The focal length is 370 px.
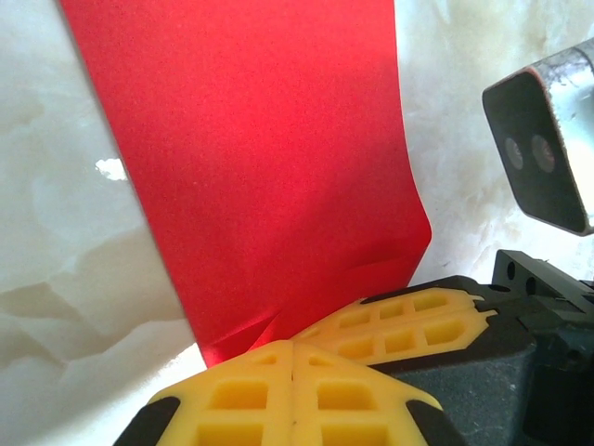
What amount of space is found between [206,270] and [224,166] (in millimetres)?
28

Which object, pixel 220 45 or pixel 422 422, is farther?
pixel 220 45

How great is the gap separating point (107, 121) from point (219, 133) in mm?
26

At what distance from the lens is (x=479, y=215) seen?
6.97 inches

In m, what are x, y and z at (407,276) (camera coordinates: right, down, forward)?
(0.048, 0.021, 0.151)

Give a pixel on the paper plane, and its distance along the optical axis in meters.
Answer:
(278,167), 0.106 meters

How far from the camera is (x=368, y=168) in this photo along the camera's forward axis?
0.127 m

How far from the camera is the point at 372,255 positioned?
5.35 inches

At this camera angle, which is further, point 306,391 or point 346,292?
point 346,292

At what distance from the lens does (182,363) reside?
0.327ft

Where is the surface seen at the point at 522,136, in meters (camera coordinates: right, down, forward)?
(0.058, -0.022, 0.090)

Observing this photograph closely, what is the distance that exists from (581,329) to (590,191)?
0.029 meters

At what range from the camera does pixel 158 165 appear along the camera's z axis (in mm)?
86

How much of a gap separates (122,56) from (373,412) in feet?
0.281

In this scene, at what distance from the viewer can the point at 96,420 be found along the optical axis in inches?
3.50

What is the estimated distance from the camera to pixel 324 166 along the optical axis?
116mm

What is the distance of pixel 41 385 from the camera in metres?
0.081

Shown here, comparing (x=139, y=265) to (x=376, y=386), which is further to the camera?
(x=139, y=265)
